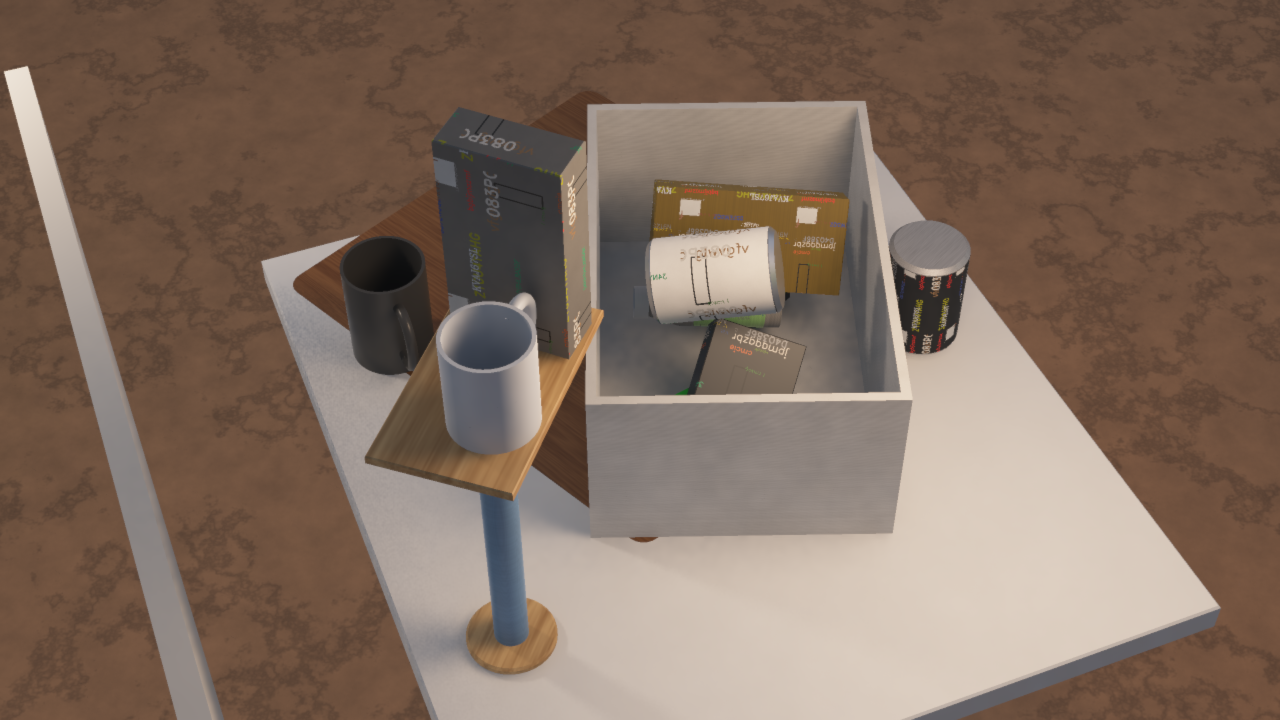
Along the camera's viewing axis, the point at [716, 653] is 5.0ft out.
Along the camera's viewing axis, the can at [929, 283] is 5.5ft out.
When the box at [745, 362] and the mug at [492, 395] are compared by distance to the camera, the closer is the mug.
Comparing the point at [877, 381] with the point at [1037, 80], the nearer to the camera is the point at [877, 381].
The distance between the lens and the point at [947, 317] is 5.6ft.
